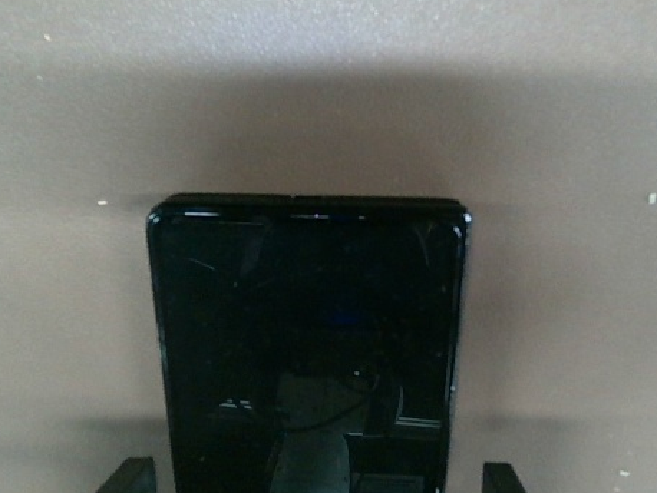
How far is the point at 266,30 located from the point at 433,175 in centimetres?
4.7

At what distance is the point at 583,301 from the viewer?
13.3cm

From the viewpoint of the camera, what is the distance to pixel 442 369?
0.421 ft

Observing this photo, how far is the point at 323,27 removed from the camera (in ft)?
0.385

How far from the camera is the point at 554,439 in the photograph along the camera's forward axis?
0.146 meters

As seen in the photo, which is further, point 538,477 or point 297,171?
point 538,477

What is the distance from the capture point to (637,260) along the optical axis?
0.129 metres

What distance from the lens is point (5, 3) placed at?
11.9 cm

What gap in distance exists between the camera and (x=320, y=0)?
0.379 feet

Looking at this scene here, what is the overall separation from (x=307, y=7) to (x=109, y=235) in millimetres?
69

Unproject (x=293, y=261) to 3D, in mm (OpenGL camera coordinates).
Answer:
(-8, -3, -124)

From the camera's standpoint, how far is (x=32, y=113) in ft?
0.413

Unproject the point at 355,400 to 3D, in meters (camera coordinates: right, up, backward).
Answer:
(0.007, -0.037, -0.133)

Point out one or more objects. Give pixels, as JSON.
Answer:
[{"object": "slim black glass phone", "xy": [307, 386]}]

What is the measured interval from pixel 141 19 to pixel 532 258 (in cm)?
10.1

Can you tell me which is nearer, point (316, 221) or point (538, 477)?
point (316, 221)

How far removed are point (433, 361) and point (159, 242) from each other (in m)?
0.068
